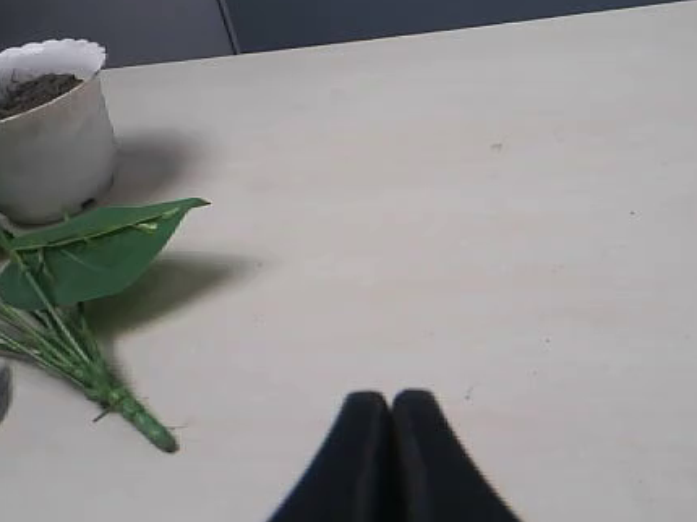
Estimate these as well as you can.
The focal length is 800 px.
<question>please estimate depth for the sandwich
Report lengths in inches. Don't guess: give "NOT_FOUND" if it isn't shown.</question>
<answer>NOT_FOUND</answer>
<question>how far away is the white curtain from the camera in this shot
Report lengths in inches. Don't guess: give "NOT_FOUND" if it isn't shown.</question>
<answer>NOT_FOUND</answer>
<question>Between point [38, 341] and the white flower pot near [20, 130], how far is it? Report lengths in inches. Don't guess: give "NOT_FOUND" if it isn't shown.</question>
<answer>Roughly 5.5 in</answer>
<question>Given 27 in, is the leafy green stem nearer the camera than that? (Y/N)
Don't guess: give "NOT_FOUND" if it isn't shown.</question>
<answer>Y</answer>
